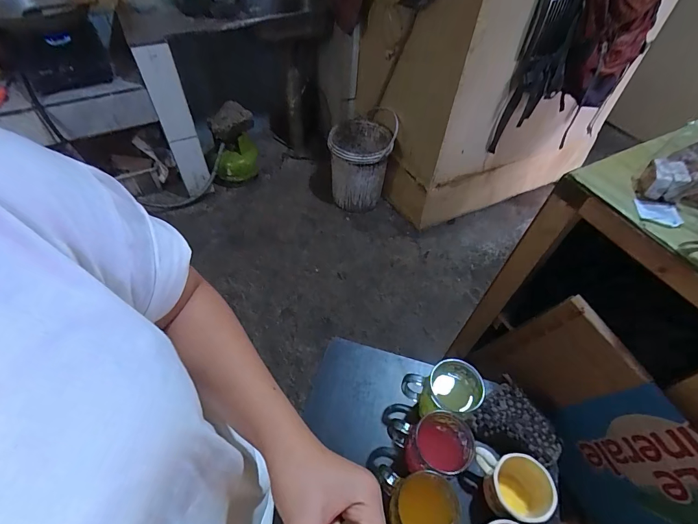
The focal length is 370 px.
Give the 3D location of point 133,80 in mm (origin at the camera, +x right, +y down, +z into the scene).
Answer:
(-792, -670, 1346)

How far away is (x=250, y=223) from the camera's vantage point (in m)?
1.692

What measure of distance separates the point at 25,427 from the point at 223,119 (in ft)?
5.197

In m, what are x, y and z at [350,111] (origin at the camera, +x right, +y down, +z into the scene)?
(0.008, -0.747, 1.819)

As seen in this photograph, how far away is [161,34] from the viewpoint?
129.6 centimetres

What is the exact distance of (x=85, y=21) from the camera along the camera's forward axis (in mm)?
1315

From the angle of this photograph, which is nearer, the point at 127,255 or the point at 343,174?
the point at 127,255

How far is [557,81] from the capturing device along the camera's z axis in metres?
1.491

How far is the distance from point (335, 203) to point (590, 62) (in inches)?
46.23

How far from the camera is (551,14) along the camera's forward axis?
1299 millimetres

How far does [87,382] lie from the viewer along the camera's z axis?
0.192 m

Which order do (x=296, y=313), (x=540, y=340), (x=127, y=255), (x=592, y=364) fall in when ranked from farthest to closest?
(x=296, y=313) > (x=540, y=340) > (x=592, y=364) > (x=127, y=255)

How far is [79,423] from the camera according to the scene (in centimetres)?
18.6

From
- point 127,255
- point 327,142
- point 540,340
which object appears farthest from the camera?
point 327,142

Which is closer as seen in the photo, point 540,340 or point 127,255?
point 127,255

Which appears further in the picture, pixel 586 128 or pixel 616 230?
pixel 586 128

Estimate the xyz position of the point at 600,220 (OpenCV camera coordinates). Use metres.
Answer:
(0.348, -0.058, 0.506)

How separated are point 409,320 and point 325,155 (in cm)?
84.2

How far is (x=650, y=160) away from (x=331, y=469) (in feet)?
1.857

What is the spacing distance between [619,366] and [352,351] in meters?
0.399

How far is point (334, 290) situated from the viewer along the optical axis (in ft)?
5.046

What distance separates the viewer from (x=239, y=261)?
156.3cm

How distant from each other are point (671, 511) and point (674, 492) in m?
0.034
